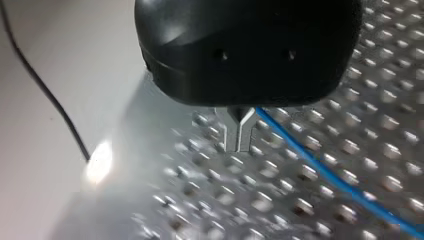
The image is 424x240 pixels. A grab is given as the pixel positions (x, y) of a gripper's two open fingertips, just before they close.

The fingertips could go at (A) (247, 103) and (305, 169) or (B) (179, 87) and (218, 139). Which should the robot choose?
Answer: A

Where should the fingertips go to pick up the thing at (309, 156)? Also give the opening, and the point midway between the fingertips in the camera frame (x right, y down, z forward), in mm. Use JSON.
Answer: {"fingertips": [[241, 131], [310, 144]], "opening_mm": 41, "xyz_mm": [34, 5, 177]}

